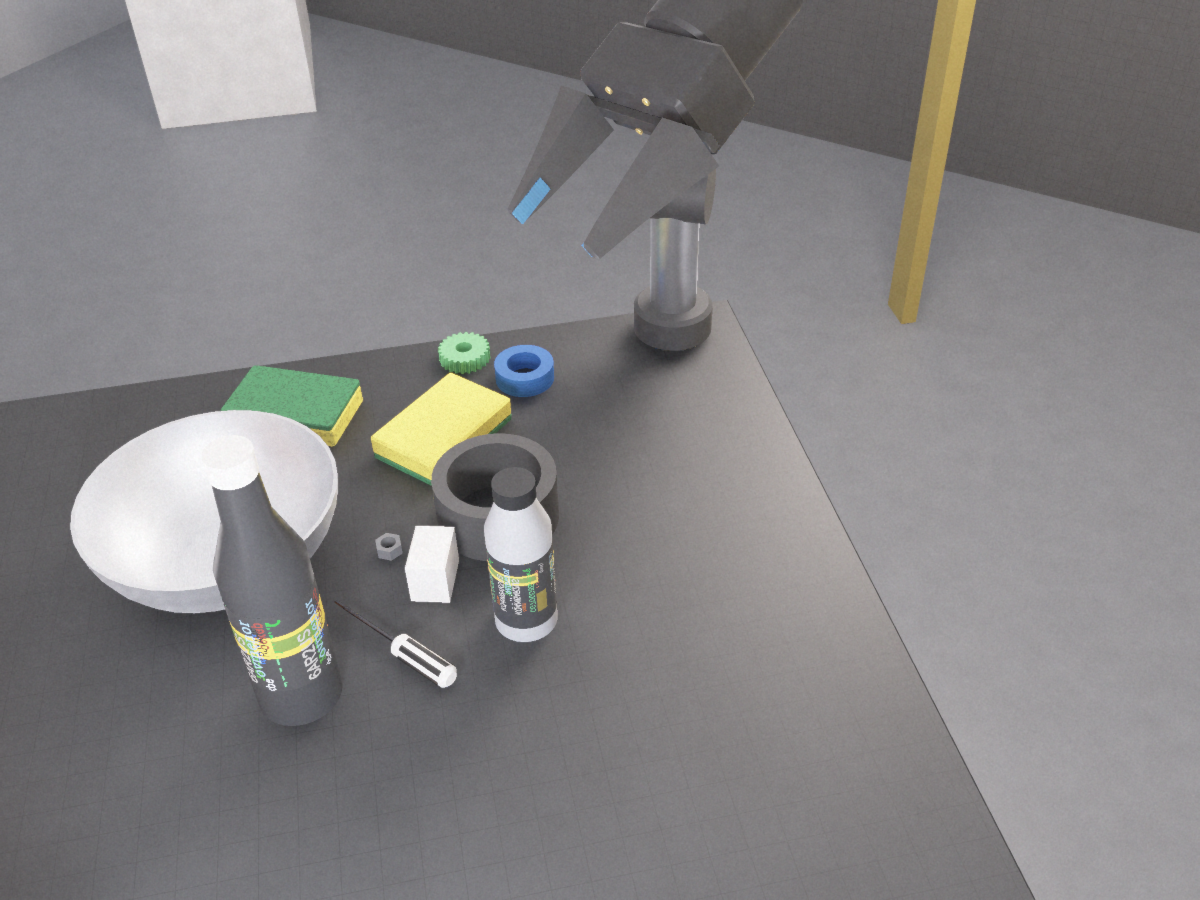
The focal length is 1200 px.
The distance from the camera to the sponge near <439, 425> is 1.04 m.
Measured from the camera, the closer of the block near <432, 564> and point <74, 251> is the block near <432, 564>.
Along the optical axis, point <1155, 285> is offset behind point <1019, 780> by 0.99 m.
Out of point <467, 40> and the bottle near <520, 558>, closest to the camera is the bottle near <520, 558>.
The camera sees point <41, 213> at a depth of 3.21 m.
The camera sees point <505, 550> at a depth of 0.83 m.
